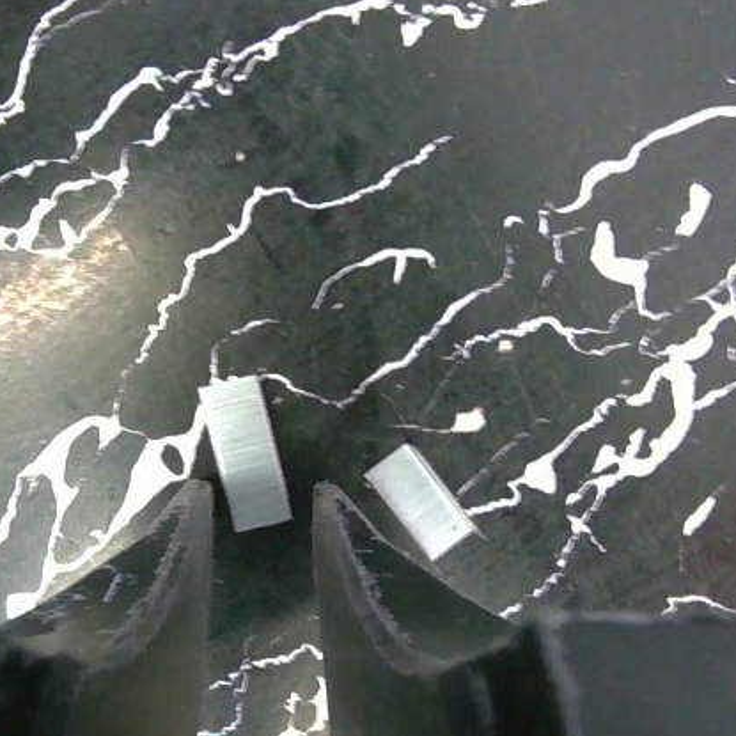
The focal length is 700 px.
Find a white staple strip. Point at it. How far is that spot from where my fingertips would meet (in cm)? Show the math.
Where the fingertips would meet: pixel (264, 506), depth: about 14.9 cm
White staple strip: pixel (233, 403), depth: about 15.1 cm
Forward = object depth - fingertip depth = 15.1 - 14.9 = 0.2 cm
Right of the fingertips: about -0.7 cm
Down from the fingertips: about -2.2 cm
Distance = sqrt(forward^2 + right^2 + down^2) = sqrt(0.2^2 + (-0.7)^2 + (-2.2)^2) = 2.3 cm
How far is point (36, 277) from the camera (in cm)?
14.7
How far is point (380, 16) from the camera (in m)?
0.145
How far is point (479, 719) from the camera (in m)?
0.049
